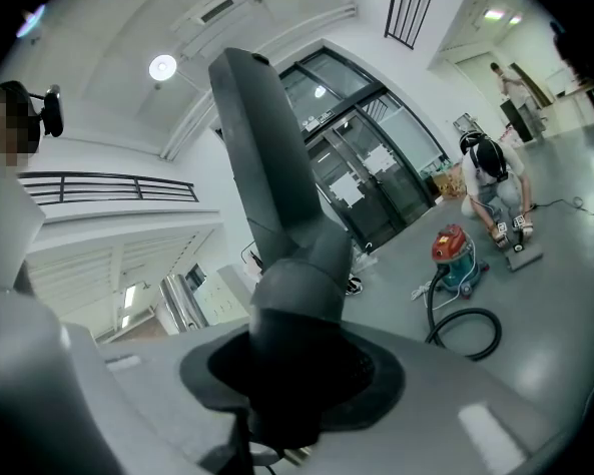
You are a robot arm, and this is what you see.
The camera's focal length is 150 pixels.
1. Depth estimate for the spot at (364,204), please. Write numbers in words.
Two hundred sixty-seven centimetres
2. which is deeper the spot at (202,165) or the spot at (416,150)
The spot at (202,165)
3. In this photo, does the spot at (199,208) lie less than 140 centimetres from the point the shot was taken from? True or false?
False
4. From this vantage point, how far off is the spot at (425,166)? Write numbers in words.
Two hundred thirty-five centimetres
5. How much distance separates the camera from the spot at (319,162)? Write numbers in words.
Two hundred seventy-six centimetres
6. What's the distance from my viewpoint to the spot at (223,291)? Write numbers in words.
Two hundred seventy-six centimetres
